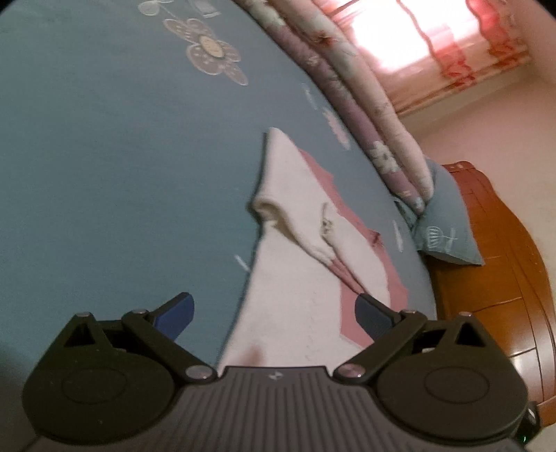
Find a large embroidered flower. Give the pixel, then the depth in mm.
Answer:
(212, 50), 310 mm

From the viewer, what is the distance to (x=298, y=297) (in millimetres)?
243

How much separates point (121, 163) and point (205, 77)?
0.188 m

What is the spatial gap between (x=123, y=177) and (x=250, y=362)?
153 mm

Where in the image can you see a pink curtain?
[452,45]

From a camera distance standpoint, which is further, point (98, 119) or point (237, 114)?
point (237, 114)

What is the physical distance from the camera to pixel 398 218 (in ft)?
2.999

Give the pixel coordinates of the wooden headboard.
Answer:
(504, 264)

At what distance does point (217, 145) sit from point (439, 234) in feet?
3.537

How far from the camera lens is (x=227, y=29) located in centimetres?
39.7

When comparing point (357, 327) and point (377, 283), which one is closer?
point (357, 327)

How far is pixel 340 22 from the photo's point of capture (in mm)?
1517

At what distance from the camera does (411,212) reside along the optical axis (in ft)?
3.466

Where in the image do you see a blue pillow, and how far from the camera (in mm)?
(445, 223), 984 mm

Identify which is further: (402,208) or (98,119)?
(402,208)

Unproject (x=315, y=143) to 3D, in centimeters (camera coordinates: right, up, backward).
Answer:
(7.8, 17.6, -47.1)

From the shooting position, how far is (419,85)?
1.774 m

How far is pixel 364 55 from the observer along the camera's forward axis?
1.709m

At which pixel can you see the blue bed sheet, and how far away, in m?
[122, 167], 0.147 m

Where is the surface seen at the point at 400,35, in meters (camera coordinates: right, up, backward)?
(1.043, 1.668, -1.480)

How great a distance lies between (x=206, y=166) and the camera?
213 mm

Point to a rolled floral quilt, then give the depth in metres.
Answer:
(351, 104), 0.793 metres

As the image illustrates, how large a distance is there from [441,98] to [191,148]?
256.7cm
